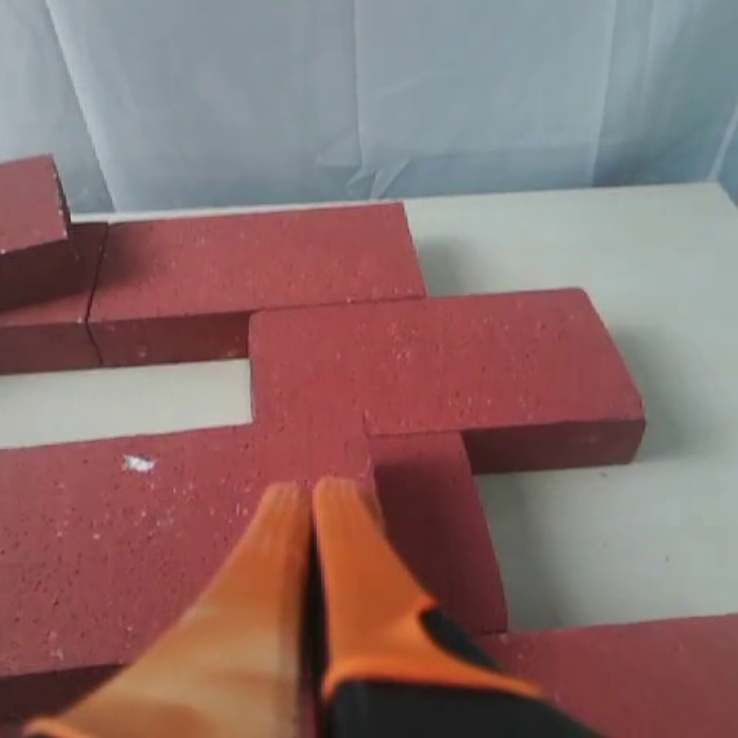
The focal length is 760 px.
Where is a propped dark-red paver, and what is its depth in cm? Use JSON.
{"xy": [517, 369], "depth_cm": 47.9}
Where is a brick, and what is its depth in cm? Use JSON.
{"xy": [183, 280], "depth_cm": 55.3}
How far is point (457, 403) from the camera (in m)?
0.461
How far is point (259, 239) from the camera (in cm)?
58.5
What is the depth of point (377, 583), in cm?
8.5
